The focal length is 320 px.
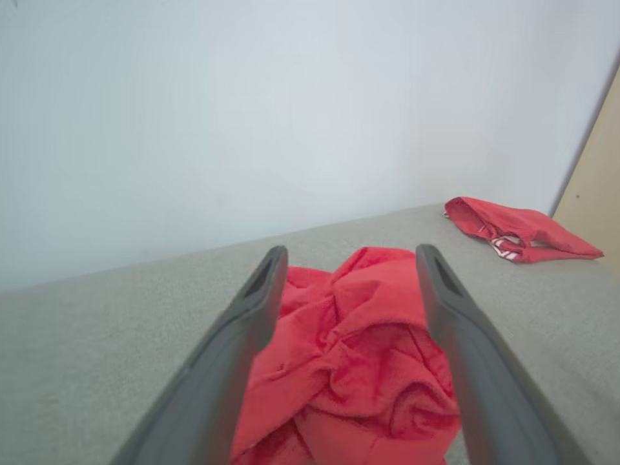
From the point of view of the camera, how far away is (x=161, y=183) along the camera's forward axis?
1.577 feet

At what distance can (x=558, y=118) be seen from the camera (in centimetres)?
87.5

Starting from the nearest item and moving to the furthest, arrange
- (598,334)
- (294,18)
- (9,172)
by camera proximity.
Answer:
(598,334), (9,172), (294,18)

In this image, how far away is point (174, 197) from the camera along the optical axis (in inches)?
19.57

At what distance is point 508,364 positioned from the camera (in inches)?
2.30

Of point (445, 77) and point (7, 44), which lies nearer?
point (7, 44)

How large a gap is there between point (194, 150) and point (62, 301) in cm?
26.7

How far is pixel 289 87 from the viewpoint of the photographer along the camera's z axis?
0.50 meters

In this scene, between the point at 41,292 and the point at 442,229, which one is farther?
the point at 442,229

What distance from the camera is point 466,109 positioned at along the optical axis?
692mm

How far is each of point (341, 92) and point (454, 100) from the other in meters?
0.29

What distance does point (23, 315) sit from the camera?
0.28 m

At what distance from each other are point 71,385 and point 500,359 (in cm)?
26.2

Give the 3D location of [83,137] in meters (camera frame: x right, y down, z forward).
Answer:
(-0.281, -0.118, 0.418)

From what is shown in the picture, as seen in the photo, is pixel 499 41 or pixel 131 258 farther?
pixel 499 41

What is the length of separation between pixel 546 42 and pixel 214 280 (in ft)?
3.09

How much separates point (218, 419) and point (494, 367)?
0.188ft

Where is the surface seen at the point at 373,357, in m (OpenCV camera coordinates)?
(0.034, 0.068, 0.164)

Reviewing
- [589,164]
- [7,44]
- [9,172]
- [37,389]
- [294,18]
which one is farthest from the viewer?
[589,164]

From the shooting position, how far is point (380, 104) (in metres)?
0.59

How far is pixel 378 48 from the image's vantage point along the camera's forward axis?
1.771 feet

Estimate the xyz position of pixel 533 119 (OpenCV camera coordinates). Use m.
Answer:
(0.630, -0.324, 0.817)

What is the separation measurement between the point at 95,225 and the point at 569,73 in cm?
118.5
